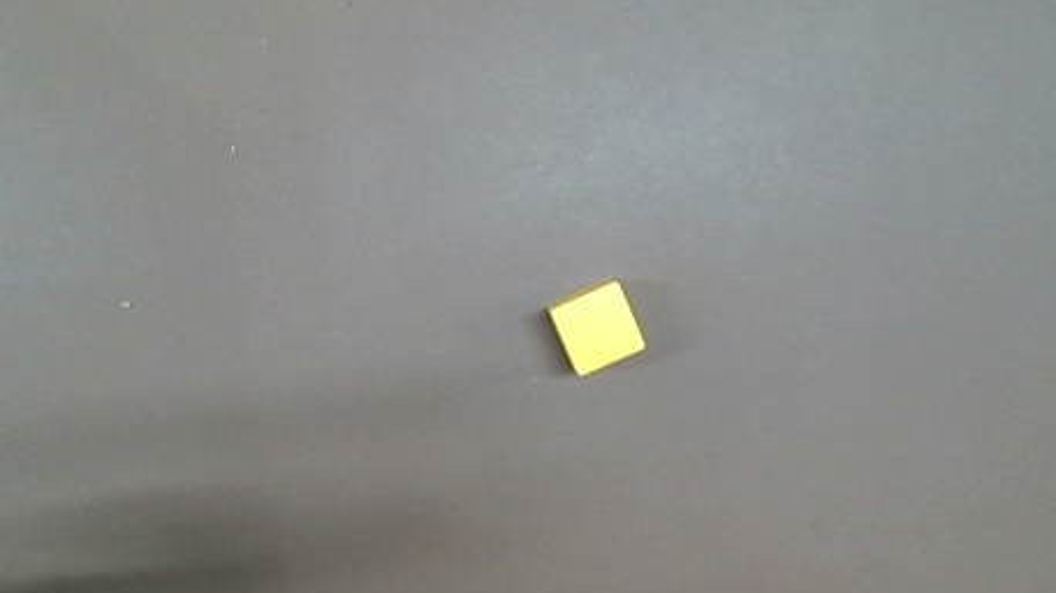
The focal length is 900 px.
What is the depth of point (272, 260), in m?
0.644
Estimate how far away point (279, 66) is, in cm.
62.3
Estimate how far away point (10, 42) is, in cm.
61.9
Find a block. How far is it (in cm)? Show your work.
Pixel: (598, 325)
Endpoints: (581, 292), (612, 364)
Size in the image = √((612 − 581)² + (364 − 292)²) = 78 px
Physical size ≈ 5.4 cm
Distance = focal length × physical size / size in the image = 900 × 5.4 / 78 = 62.3 cm
